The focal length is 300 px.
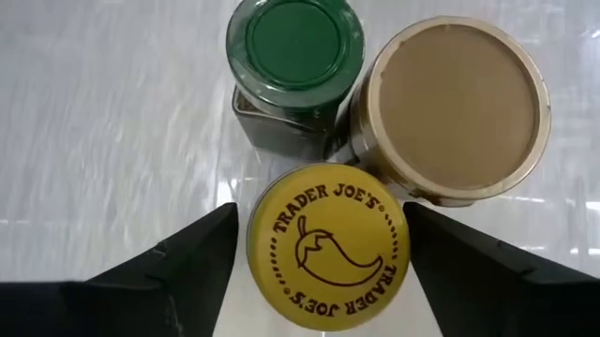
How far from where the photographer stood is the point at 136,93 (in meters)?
0.199

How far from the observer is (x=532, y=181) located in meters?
0.217

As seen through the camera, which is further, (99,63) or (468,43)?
(99,63)

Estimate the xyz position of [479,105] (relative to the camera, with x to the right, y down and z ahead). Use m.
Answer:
(0.057, -0.020, 0.095)

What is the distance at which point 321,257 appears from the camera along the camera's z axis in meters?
0.089

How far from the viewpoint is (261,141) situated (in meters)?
0.170

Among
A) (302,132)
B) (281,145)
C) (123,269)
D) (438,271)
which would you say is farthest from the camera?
(281,145)

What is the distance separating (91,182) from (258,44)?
0.157 m

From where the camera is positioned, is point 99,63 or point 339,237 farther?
point 99,63

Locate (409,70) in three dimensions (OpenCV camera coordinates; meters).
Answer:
(0.036, -0.032, 0.099)

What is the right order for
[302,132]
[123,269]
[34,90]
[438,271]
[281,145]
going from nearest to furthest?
[123,269] → [438,271] → [302,132] → [281,145] → [34,90]

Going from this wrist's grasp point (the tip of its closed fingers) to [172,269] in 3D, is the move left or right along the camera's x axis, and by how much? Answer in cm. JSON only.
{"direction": "left", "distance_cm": 3.6}

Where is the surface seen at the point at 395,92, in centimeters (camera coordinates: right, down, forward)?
(3.1, -2.4, 9.8)

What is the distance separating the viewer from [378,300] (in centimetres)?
8.9

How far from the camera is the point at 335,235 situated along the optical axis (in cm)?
9.0

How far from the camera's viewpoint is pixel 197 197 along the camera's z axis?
0.193 meters

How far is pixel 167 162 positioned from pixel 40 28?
0.414ft

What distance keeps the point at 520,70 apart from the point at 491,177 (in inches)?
1.43

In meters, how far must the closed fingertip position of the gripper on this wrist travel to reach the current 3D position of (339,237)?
0.019

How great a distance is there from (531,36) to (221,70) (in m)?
0.221

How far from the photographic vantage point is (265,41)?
0.327 ft

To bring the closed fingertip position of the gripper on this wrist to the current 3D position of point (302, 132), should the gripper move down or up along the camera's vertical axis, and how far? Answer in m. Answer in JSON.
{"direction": "up", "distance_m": 0.033}

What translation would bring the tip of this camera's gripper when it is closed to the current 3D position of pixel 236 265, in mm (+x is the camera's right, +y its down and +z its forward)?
(-49, 43, 83)

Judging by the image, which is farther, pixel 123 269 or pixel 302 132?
pixel 302 132

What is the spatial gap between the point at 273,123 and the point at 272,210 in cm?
4.3

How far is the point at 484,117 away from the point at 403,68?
2.9 centimetres

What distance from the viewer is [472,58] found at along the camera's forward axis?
0.098 m
